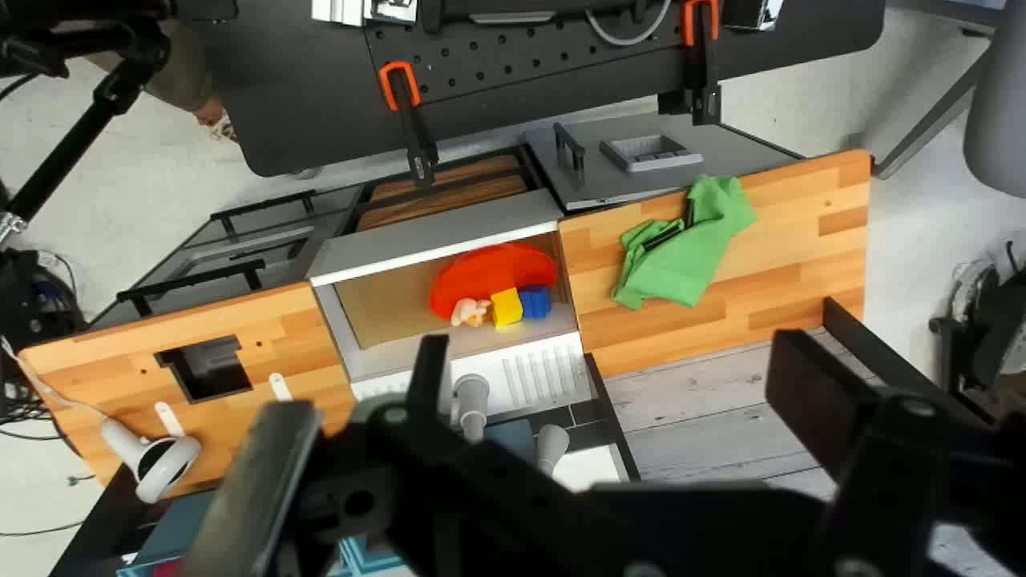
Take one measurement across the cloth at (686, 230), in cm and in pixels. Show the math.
Real size ≈ 20.3 cm
Endpoints: (631, 310), (724, 176)
Apparent size = √((724 - 631)² + (310 - 176)²) = 163 px
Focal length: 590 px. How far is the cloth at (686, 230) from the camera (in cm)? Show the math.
Depth = focal length × real size / apparent size = 590 × 20.3 / 163 = 73.5 cm
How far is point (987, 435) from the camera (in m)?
0.12
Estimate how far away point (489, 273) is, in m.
0.82
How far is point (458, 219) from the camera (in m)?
0.88
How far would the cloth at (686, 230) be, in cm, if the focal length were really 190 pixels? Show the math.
Depth = focal length × real size / apparent size = 190 × 20.3 / 163 = 23.7 cm
